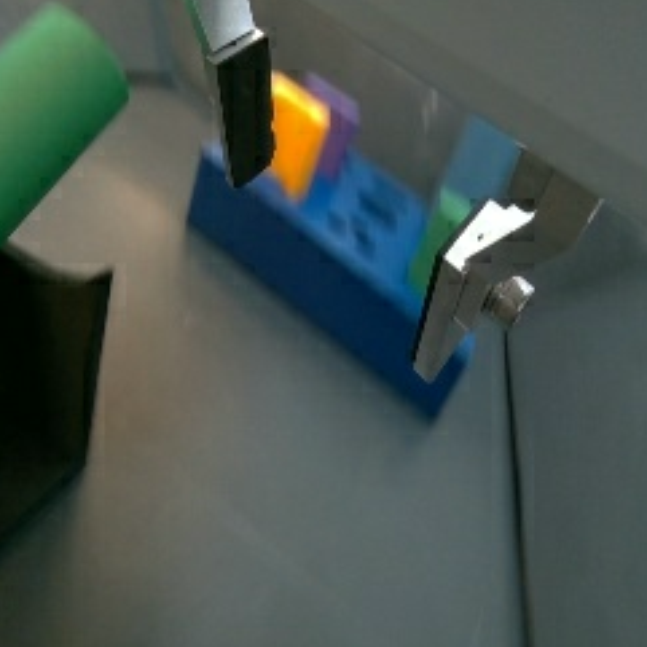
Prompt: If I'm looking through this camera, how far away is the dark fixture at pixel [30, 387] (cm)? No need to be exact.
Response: 16 cm

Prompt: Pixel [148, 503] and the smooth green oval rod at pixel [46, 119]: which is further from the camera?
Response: Pixel [148, 503]

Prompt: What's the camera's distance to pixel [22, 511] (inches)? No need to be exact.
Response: 6 in

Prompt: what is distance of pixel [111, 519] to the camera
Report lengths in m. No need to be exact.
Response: 0.17 m

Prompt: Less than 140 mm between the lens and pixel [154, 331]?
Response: No

